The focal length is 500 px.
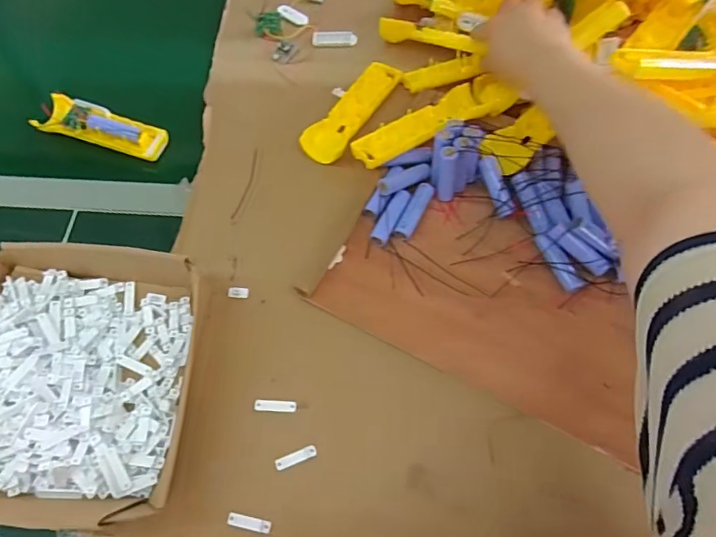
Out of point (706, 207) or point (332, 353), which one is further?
point (332, 353)

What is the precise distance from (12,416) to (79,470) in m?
0.076

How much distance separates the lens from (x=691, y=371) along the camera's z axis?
0.232 meters

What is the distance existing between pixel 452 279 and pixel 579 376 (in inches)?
5.77

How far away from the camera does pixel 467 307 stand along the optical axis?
492 millimetres

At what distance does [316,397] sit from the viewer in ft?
1.552

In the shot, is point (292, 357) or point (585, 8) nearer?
point (292, 357)

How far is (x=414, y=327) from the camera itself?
489 millimetres

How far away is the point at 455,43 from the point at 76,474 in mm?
596

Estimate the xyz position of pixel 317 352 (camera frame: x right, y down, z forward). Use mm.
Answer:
(-40, 82, 489)

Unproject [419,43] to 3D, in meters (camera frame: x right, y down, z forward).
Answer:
(0.080, -0.293, 0.656)

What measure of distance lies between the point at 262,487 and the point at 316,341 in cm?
13.8

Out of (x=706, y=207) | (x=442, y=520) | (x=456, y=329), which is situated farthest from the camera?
(x=456, y=329)

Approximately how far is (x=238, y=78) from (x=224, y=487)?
490mm

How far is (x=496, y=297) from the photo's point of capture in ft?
1.623

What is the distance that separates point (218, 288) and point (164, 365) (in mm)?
93

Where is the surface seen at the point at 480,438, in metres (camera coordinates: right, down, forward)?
(0.109, 0.151, 0.448)

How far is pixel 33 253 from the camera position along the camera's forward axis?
49.9cm

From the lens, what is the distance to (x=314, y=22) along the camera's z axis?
692mm

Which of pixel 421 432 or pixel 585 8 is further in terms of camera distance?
pixel 585 8

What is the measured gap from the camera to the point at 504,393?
45.5 centimetres

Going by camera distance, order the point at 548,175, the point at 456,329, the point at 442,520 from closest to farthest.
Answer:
the point at 442,520 → the point at 456,329 → the point at 548,175

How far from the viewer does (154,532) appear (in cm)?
43.4
